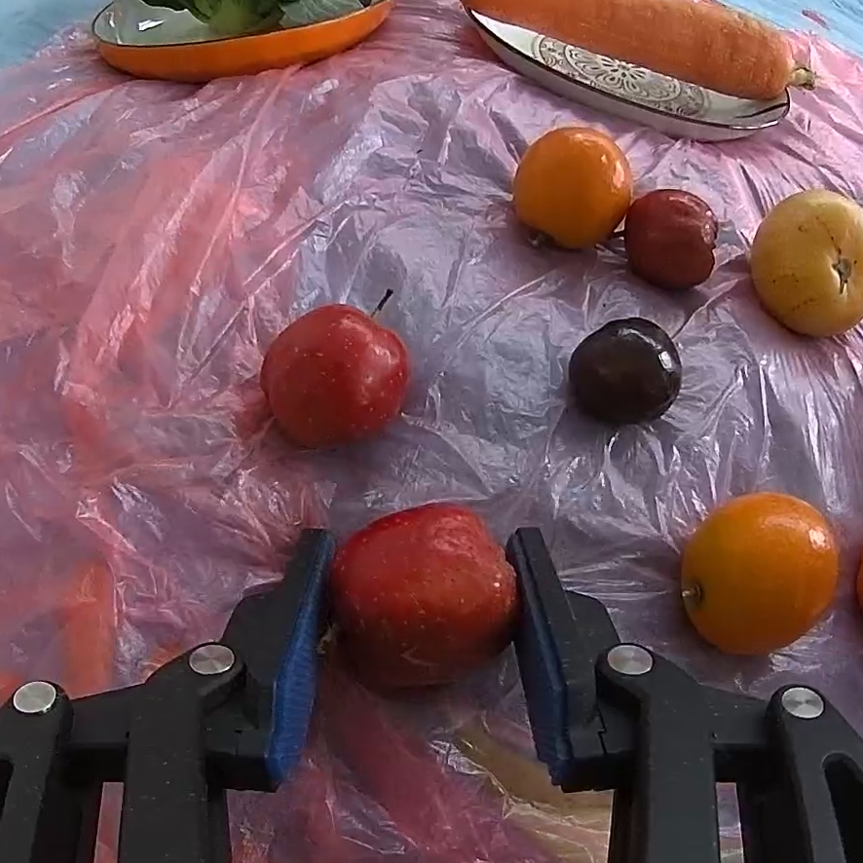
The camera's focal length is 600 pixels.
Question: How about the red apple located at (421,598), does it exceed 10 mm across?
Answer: Yes.

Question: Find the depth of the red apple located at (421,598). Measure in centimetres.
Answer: It's 9.2 cm away.

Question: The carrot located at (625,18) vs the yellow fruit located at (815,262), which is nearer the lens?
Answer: That would be the yellow fruit.

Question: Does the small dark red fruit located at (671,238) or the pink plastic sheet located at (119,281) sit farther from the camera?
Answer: Looks like the small dark red fruit.

